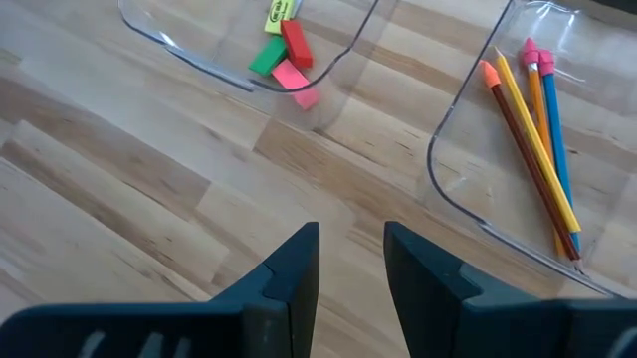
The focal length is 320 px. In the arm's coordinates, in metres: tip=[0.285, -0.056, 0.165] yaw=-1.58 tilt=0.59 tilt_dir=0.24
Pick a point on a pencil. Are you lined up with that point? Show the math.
Pencil: at (531, 132)
Spot straight below the gripper: (370, 243)
Error right in the image: about 0.138 m
Error up in the image: about 0.092 m
Image right, in the arm's axes = (cos(yaw), sin(yaw)) = (cos(-1.58), sin(-1.58)) = (-0.009, -1.000)
Image up, in the arm's axes = (-sin(yaw), cos(yaw)) = (1.000, -0.009)
Move = error right * image right + error up * image up = 0.138 * (-0.009, -1.000) + 0.092 * (1.000, -0.009) = (0.091, -0.139) m
Goal = tip + move = (0.285, -0.056) + (0.091, -0.139) = (0.376, -0.195) m
Length of the move = sqrt(0.091^2 + (-0.139)^2) = 0.166 m
Lined up (within 0.02 m)? 0.166 >= 0.02, so no
